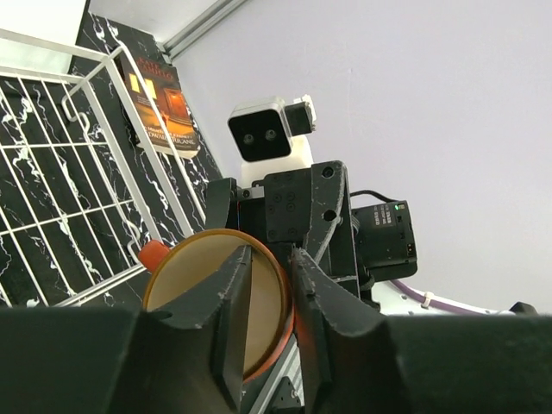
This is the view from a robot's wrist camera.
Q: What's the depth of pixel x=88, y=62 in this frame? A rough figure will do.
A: 533 millimetres
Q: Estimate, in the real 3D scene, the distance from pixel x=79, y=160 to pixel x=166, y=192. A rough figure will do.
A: 135 millimetres
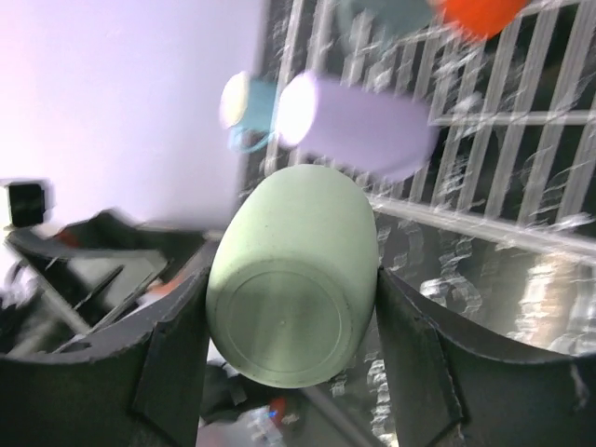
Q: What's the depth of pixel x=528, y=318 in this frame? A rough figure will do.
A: 307 millimetres
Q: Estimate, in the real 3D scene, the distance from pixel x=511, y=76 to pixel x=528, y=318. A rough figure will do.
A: 217 millimetres
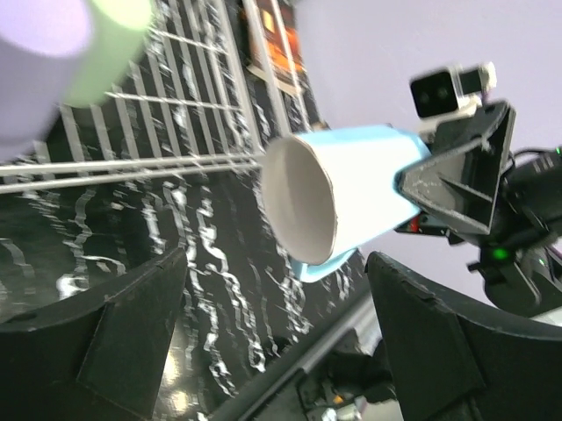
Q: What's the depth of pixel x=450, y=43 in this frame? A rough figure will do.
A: 655 millimetres
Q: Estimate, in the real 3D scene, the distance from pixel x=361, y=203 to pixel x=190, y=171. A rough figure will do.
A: 301 millimetres
